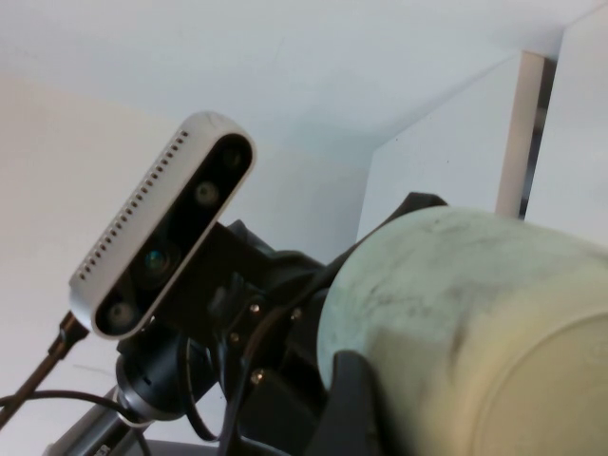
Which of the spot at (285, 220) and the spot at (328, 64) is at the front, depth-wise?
spot at (328, 64)
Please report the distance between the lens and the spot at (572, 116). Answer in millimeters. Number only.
628
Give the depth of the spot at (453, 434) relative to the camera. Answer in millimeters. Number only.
98
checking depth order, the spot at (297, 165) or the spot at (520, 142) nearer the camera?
spot at (520, 142)
